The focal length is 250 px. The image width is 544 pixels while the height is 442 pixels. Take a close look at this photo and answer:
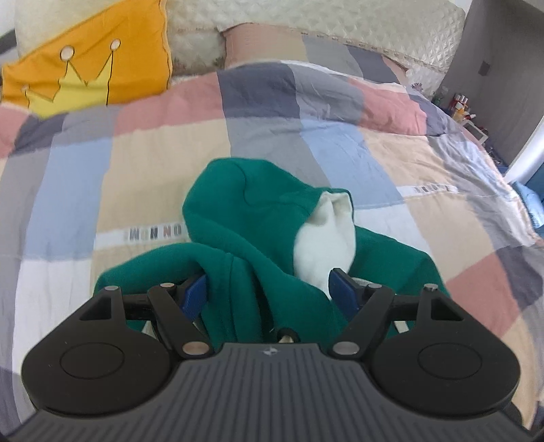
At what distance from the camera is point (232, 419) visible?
0.040 meters

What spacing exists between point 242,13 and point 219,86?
14.03 inches

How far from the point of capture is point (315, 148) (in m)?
0.533

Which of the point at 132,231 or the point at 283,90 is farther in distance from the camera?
the point at 283,90

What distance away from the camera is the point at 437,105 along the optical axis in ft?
3.595

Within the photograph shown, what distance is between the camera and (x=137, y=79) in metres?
0.532

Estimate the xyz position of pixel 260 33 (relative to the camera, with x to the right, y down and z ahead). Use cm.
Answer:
(-3.7, -54.0, 63.0)

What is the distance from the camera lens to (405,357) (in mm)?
53

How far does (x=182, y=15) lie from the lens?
57.5cm

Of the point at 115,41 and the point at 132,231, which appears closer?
the point at 132,231

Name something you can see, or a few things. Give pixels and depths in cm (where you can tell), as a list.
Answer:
- white cuff (323, 238)
- green sweatshirt (245, 218)
- patchwork quilt (340, 143): 56.6 cm
- yellow crown pillow (88, 65): 46.8 cm

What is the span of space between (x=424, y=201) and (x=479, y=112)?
4.073 feet

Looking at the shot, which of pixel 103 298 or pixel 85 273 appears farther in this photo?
pixel 85 273

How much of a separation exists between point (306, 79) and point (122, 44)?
503 millimetres

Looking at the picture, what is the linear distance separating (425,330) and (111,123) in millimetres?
623

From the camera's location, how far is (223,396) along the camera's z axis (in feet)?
0.150

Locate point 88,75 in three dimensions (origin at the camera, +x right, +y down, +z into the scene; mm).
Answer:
(-492, -370, 474)

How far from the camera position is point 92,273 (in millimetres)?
299
